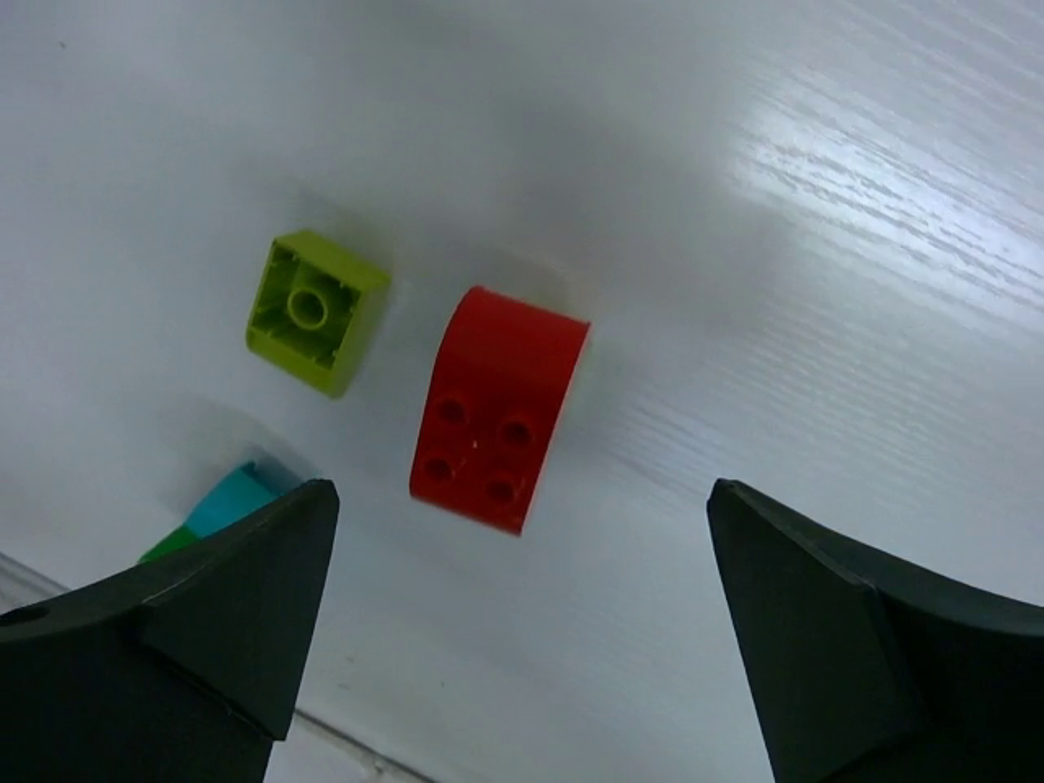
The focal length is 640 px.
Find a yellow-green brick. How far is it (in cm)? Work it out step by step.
Position in the image: (320, 294)
Opposite edges: (283, 369), (344, 248)
Apparent size = √((344 - 283)² + (369 - 248)²) = 136 px
Physical size ≈ 4.3 cm
Distance = focal length × physical size / apparent size = 640 × 4.3 / 136 = 20.2 cm
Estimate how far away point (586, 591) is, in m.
0.235
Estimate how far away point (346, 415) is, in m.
0.229
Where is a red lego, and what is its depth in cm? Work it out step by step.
Position in the image: (509, 354)
Opposite edges: (456, 511), (525, 304)
Apparent size = √((525 - 456)² + (511 - 304)²) = 218 px
Physical size ≈ 5.5 cm
Distance = focal length × physical size / apparent size = 640 × 5.5 / 218 = 16.1 cm
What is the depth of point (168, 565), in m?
0.094
